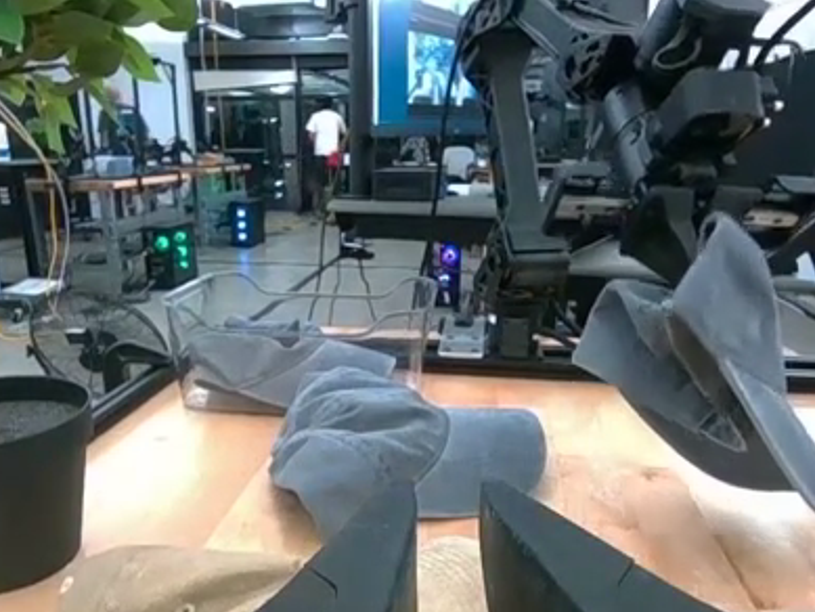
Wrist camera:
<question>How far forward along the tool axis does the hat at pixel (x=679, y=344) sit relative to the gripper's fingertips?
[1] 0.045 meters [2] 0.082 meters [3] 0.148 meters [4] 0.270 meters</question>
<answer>4</answer>
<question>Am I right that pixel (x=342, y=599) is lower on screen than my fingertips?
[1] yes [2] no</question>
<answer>1</answer>
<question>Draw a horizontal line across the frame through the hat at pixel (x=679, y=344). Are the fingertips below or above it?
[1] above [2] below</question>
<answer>2</answer>
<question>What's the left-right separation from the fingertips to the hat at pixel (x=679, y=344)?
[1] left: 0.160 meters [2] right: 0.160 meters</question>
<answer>2</answer>
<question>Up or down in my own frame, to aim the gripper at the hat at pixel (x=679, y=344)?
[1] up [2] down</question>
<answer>2</answer>
